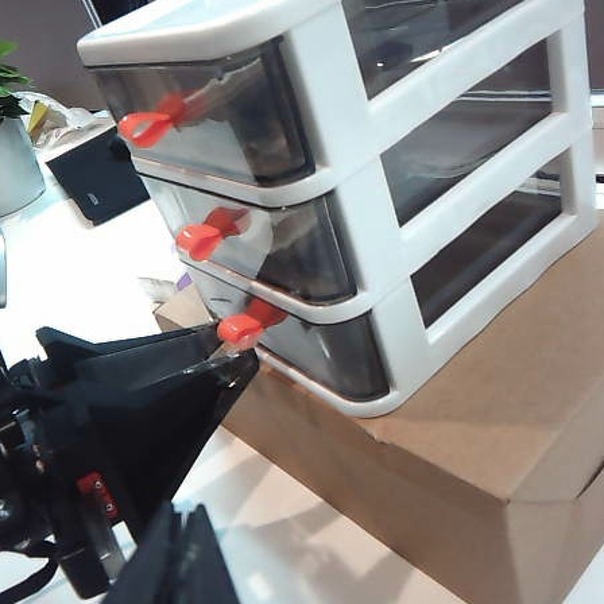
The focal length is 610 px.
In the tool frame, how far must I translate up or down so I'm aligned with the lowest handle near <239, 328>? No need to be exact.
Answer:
down 7 centimetres
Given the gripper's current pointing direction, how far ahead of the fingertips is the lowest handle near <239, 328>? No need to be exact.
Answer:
16 centimetres
